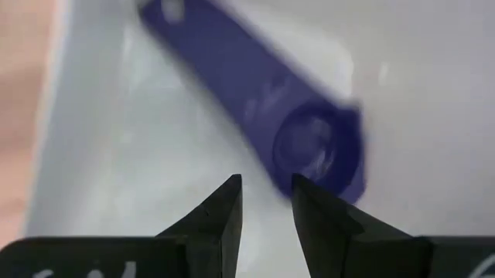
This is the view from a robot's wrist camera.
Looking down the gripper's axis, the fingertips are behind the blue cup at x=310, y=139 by 4 centimetres.
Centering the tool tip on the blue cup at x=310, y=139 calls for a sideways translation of 3 centimetres to the right.
